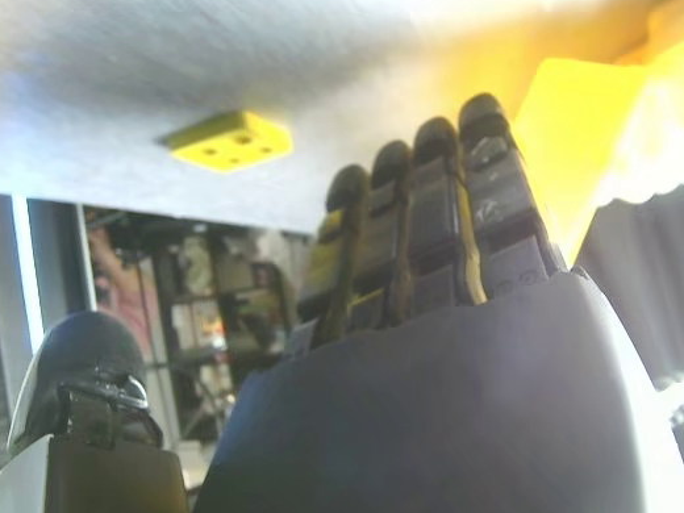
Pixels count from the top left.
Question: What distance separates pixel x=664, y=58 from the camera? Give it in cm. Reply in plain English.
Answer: From where the picture was taken, pixel x=664, y=58 is about 14.8 cm away.

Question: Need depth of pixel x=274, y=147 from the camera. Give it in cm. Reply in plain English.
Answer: Pixel x=274, y=147 is at a depth of 21.2 cm.

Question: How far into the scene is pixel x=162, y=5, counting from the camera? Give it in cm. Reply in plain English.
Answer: In camera coordinates, pixel x=162, y=5 has a depth of 11.7 cm.

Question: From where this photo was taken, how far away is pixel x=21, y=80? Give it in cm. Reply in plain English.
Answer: Pixel x=21, y=80 appears at a camera distance of 13.6 cm.

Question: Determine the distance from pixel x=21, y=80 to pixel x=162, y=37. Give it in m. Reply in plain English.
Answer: The real-world distance between pixel x=21, y=80 and pixel x=162, y=37 is approximately 0.048 m.

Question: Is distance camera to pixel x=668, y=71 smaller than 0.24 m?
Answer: yes

